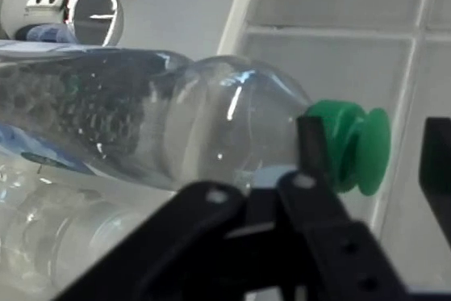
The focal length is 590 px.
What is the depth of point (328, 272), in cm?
9.0
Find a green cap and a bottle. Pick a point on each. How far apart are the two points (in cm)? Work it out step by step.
Green cap: pixel (357, 133), depth ≈ 18.6 cm
Bottle: pixel (146, 117), depth ≈ 20.2 cm
Gap across the image ≈ 7.0 cm
Depth gap = 20.2 - 18.6 = 1.6 cm
Straight-line distance = √(gap across the image² + depth gap²) = √(7.0² + 1.6²) = 7.2 cm
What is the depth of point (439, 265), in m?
0.240
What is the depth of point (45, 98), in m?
0.221
